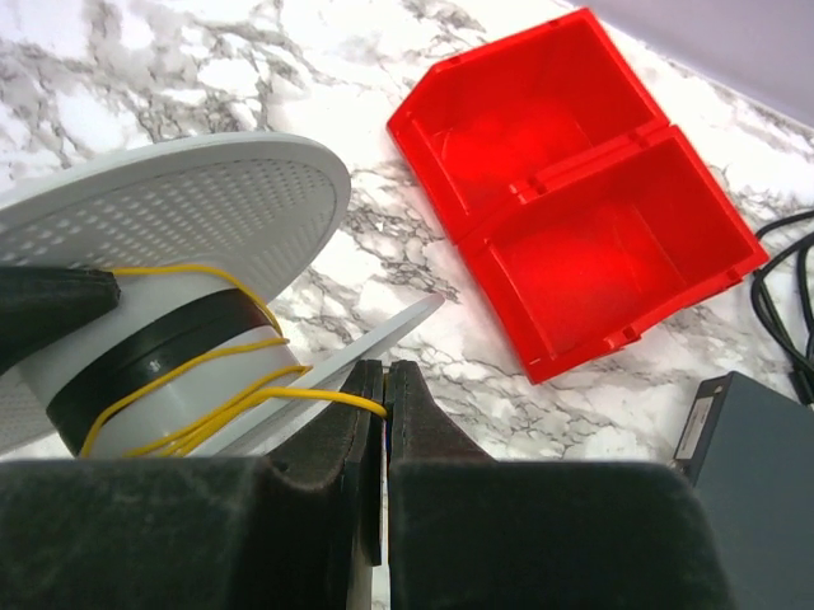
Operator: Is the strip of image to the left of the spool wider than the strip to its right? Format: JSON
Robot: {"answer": "no"}
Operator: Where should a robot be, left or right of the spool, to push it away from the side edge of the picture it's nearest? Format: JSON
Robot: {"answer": "left"}
